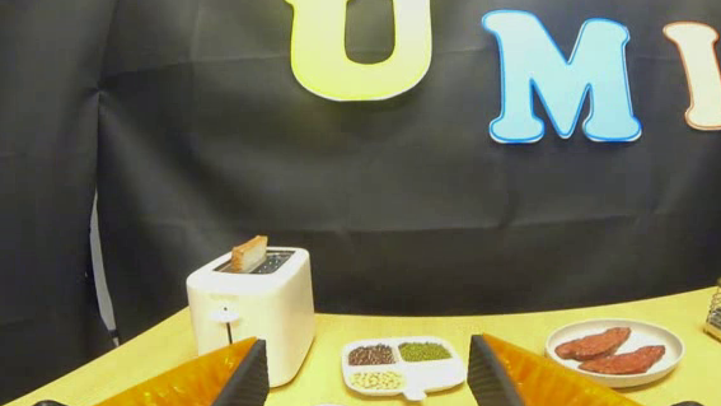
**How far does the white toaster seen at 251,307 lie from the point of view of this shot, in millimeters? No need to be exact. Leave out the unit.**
425

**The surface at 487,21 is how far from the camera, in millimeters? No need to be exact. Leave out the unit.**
716

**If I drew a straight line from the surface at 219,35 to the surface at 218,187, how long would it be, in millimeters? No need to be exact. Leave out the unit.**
367

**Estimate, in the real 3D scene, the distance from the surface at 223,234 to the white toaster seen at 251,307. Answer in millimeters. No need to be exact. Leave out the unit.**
410

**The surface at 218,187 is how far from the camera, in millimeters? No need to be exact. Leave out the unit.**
792

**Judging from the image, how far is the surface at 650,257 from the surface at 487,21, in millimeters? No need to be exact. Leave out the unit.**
652

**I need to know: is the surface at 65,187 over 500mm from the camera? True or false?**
true

